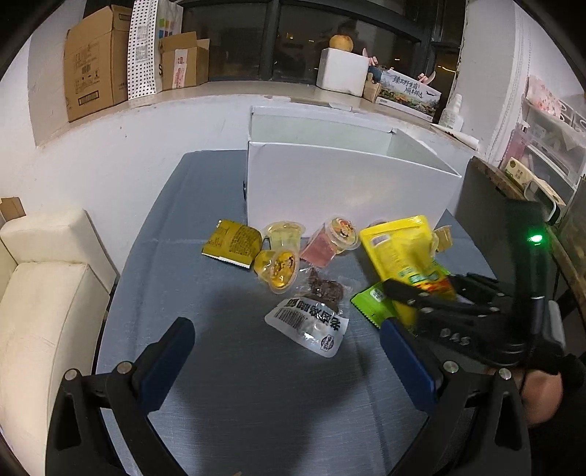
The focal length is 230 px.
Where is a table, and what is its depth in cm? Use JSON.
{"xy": [164, 256], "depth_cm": 23.4}
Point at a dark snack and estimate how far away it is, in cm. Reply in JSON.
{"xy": [324, 289], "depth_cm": 21.6}
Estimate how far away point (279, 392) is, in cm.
15.5
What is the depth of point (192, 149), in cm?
44.0
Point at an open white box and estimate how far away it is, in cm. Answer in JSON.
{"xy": [344, 179], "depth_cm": 22.3}
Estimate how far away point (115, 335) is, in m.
0.161
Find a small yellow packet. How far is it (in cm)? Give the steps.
Pixel: (234, 241)
Edge pixels: (227, 262), (240, 223)
Span in pixels = √((240 - 227)² + (262 - 223)²) = 41 px
Actual span ≈ 4.3 cm
Depth = focal length · actual span / span in pixels = 230 · 4.3 / 41 = 24.1 cm
